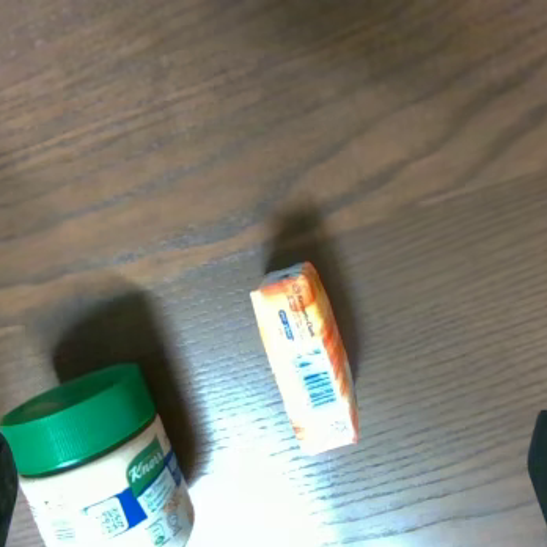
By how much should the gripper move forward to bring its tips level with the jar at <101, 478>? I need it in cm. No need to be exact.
Along the gripper's pointing direction, the jar at <101, 478> lies ahead of the fingertips by 8 cm.

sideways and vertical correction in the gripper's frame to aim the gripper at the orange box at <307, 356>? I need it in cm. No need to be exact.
Aligning the claw with the orange box at <307, 356> in the end effector's frame takes 2 cm to the right and 4 cm down.

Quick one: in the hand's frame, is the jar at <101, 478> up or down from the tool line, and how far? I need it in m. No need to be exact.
The up/down offset of the jar at <101, 478> from the tool axis, in the gripper's frame, is 0.09 m down.

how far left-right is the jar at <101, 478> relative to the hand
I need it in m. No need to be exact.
Taken left-right from the claw, the jar at <101, 478> is located 0.07 m to the left.

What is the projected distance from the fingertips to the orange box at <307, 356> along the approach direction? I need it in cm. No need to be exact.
The axial distance from the jaws to the orange box at <307, 356> is 10 cm.

